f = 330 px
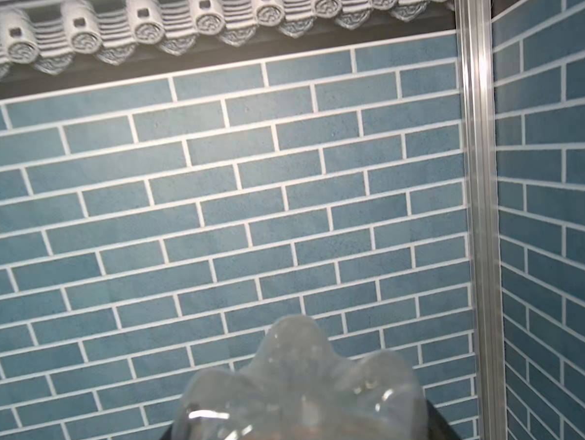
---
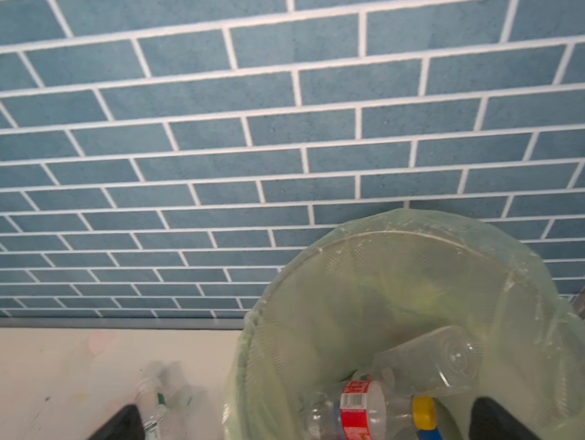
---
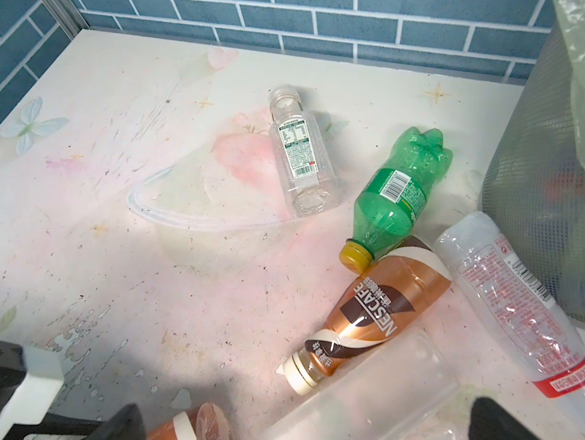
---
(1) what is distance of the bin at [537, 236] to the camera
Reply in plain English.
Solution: I'd say 260 mm.
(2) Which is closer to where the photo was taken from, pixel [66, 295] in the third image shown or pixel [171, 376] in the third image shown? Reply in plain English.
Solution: It looks like pixel [171, 376] in the third image shown is nearer.
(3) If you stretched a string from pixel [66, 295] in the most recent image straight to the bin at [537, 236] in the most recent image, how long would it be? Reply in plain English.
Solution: Just about 485 mm.
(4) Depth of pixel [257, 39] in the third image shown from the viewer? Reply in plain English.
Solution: Its depth is about 569 mm.
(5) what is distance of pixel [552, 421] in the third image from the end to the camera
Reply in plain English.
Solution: Approximately 436 mm.
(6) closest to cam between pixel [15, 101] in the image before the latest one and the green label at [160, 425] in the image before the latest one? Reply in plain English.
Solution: It looks like pixel [15, 101] in the image before the latest one is nearer.
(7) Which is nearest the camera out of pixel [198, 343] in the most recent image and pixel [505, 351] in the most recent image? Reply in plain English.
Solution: Pixel [505, 351] in the most recent image is closer.
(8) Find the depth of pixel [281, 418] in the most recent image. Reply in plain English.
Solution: I'd say 297 mm.
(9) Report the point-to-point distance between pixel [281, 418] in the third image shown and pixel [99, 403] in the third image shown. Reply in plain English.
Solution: Looks like 186 mm.
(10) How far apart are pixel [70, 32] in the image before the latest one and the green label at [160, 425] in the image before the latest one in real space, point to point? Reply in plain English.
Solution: Roughly 454 mm.
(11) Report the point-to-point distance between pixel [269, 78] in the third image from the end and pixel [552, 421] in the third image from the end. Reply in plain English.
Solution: 590 mm
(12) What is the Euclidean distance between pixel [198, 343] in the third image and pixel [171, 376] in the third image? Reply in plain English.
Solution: Roughly 38 mm in a straight line.
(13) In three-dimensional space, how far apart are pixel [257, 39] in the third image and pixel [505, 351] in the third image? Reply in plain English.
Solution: Looks like 545 mm.
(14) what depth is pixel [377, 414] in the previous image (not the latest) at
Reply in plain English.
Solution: 360 mm.
